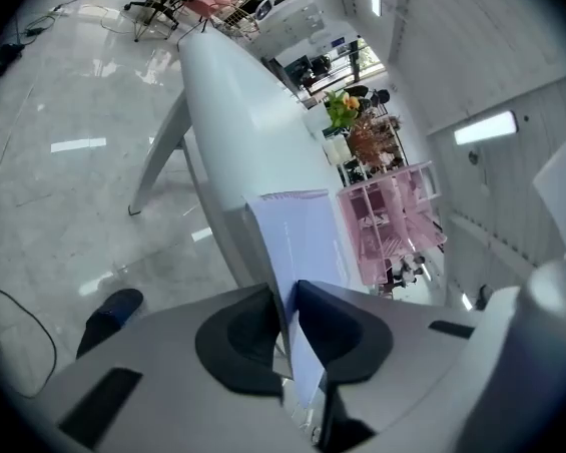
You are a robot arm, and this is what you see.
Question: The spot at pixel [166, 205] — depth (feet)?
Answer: 2.4

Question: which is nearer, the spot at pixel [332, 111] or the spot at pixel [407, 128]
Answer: spot at pixel [332, 111]

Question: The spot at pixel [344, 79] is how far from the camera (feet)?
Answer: 14.9

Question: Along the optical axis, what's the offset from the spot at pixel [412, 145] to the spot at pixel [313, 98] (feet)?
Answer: -13.0

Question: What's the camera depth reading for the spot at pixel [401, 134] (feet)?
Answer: 18.4

